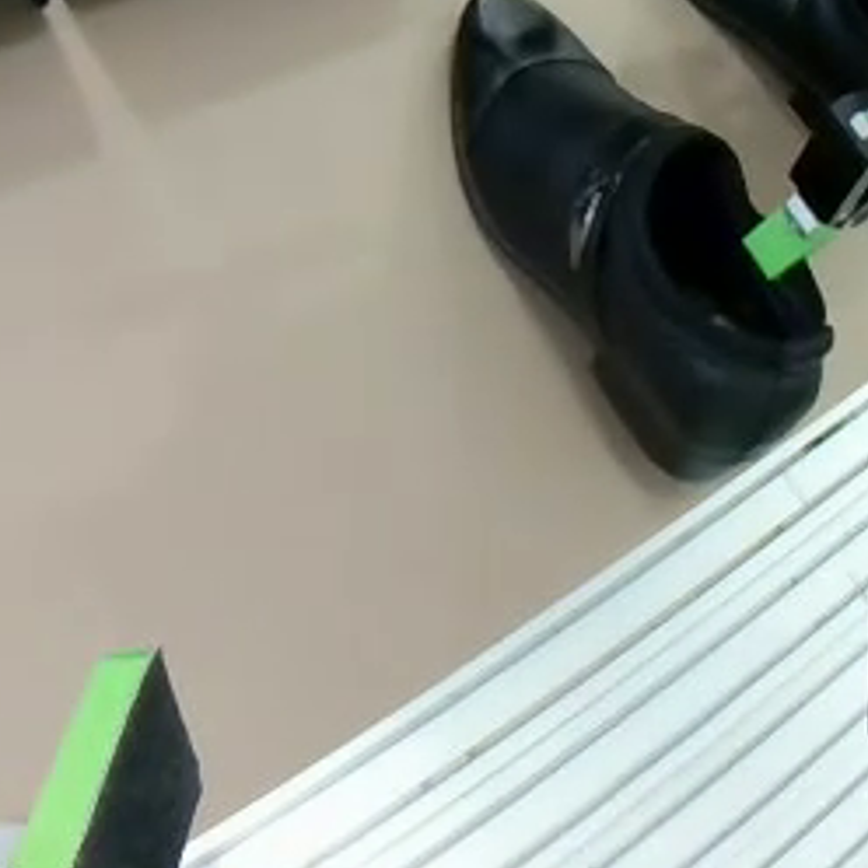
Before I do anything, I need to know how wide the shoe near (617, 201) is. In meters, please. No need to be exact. 0.10 m
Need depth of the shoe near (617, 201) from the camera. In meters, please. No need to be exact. The depth is 0.53 m.
